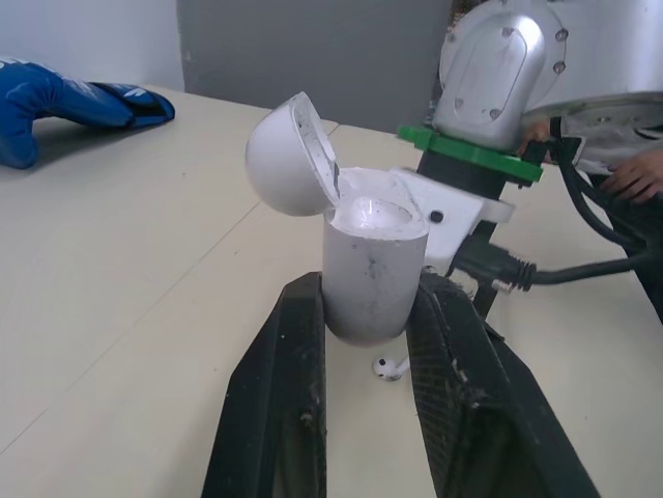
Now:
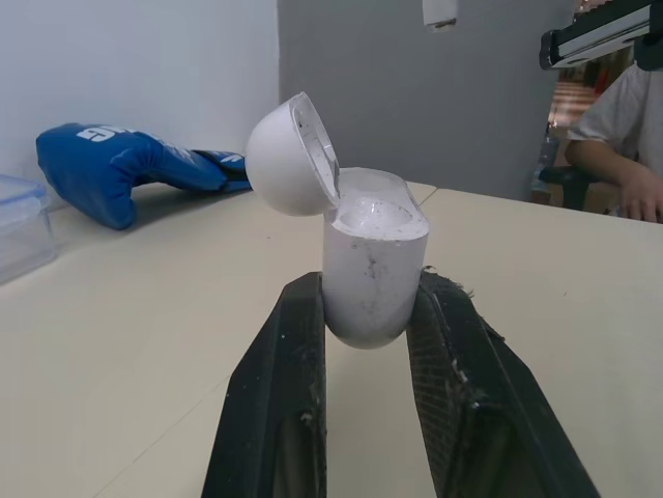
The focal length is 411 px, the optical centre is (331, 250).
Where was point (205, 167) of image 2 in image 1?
[109, 102]
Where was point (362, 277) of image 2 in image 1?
moved
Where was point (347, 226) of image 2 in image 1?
moved
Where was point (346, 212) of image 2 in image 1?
moved
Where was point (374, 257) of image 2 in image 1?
moved
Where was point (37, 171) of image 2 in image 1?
out of view
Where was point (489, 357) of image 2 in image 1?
on the gripper
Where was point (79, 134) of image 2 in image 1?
out of view
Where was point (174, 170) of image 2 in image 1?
[75, 105]
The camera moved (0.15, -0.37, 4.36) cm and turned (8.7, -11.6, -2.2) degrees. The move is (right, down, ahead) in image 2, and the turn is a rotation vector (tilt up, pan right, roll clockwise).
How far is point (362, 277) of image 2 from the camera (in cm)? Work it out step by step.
Match in image 1: it moved, so can't triangulate
Estimated depth ≈ 7.7 cm
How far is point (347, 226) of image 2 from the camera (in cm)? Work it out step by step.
Match in image 1: it moved, so can't triangulate
Estimated depth ≈ 7.5 cm
